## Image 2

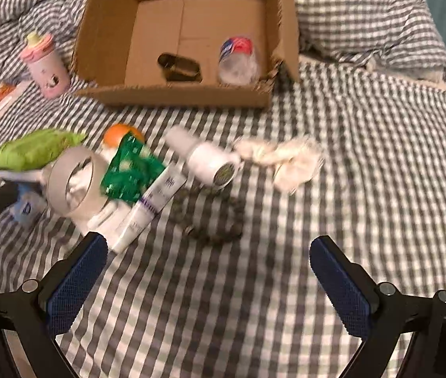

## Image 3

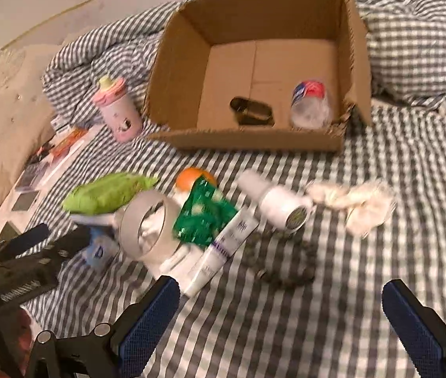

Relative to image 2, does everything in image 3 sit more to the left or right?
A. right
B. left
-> A
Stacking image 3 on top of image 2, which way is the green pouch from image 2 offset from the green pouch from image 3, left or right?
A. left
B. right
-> A
